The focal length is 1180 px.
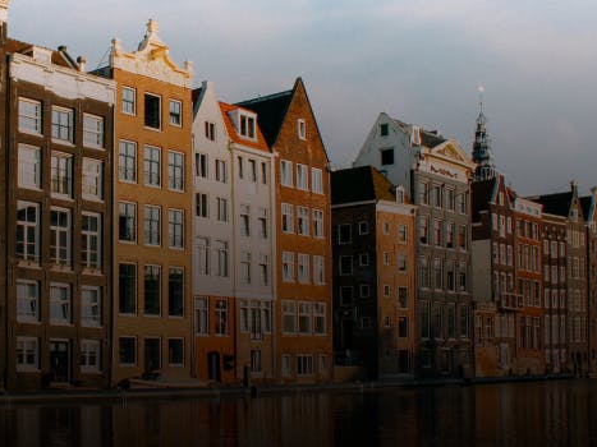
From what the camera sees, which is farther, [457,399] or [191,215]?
[191,215]

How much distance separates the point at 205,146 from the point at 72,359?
1762cm

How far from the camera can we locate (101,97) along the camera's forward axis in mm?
67048

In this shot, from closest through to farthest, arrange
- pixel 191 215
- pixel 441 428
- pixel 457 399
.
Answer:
1. pixel 441 428
2. pixel 457 399
3. pixel 191 215

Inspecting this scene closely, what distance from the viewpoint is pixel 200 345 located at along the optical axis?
72.1m

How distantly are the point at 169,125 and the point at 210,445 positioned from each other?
45942 mm

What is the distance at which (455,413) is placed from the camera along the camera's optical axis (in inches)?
1712

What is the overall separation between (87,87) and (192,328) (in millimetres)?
15844

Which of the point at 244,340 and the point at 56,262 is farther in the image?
the point at 244,340

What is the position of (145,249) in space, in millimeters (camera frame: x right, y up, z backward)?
(-8932, -1526, -69130)

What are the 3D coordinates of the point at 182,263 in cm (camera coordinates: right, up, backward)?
(-702, -243, -7165)

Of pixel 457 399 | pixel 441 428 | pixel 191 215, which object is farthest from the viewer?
pixel 191 215

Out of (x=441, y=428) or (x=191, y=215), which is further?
(x=191, y=215)

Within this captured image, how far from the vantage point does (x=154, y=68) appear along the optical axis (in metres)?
70.7

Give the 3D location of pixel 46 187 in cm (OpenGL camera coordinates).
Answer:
(-1337, 193, -6312)

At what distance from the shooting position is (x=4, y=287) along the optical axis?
60090 millimetres

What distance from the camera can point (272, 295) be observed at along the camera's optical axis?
79613 mm

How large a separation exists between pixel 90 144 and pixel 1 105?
6783 mm

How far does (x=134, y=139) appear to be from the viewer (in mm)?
69455

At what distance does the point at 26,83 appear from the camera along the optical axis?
6249 cm

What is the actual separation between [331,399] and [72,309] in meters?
15.0

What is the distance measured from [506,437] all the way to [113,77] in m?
43.3

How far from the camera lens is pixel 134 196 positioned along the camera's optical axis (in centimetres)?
6889
